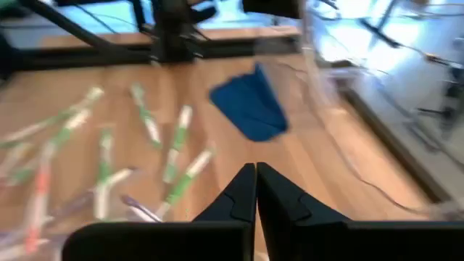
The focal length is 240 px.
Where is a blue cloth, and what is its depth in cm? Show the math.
Location: (242, 97)
Opposite edges: (229, 119), (274, 95)
Apparent size = √((274 - 229)² + (119 - 95)²) = 51 px
Physical size ≈ 10.9 cm
Depth = focal length · physical size / apparent size = 240 · 10.9 / 51 = 51.3 cm
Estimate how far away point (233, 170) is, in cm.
37.9
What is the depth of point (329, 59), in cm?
58.9
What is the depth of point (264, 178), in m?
0.09
